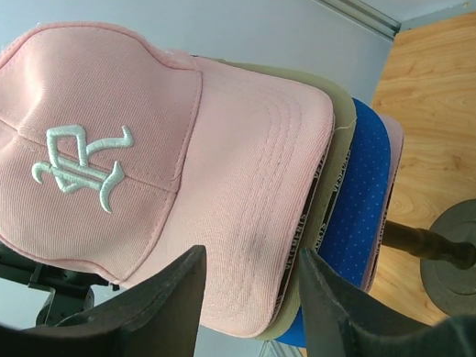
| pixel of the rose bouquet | Not visible. |
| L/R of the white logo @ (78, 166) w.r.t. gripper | Left. |
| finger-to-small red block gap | Not in the image. |
